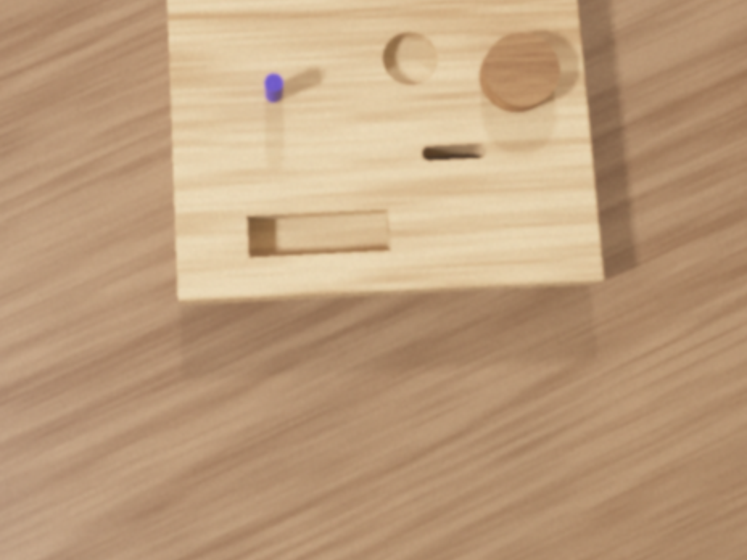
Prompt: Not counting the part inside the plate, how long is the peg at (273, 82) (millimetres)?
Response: 12

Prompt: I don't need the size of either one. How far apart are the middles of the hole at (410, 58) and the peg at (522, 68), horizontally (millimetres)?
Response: 29

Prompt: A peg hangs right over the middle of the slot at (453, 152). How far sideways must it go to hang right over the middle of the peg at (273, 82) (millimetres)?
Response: 51

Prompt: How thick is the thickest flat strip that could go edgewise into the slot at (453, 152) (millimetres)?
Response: 4

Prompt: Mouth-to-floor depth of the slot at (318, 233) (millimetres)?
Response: 8

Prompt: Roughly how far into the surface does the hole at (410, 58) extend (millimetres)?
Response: 5

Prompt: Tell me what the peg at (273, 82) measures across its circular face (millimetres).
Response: 5

